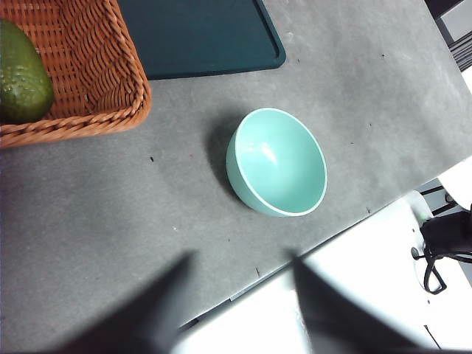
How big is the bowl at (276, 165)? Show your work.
Actual span: about 12.0 cm
Edges: (232, 137), (324, 194)
Apparent span = sqrt((324 - 232)^2 + (194 - 137)^2) = 108 px
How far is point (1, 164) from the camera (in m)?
0.260
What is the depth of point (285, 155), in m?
0.408
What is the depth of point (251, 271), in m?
0.349
